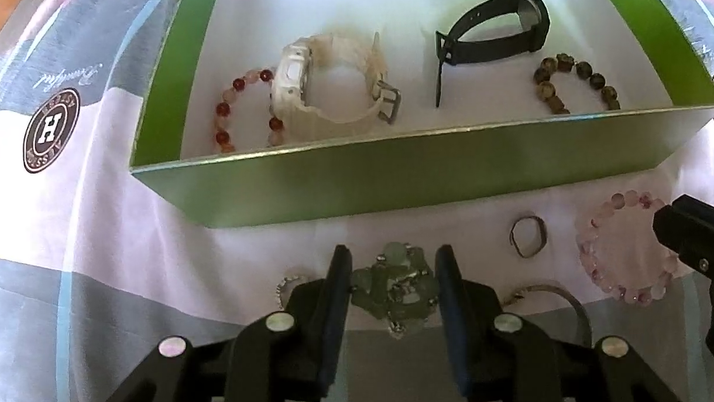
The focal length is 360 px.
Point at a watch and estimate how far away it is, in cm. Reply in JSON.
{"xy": [305, 123], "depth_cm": 17.0}
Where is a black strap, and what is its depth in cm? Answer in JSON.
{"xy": [455, 51], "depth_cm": 20.4}
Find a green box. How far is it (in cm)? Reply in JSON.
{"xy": [347, 176], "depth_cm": 13.3}
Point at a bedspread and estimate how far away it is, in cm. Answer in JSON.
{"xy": [97, 289], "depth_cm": 14.1}
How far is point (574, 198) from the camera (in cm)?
17.7
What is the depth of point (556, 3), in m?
0.248
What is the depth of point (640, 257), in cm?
13.4
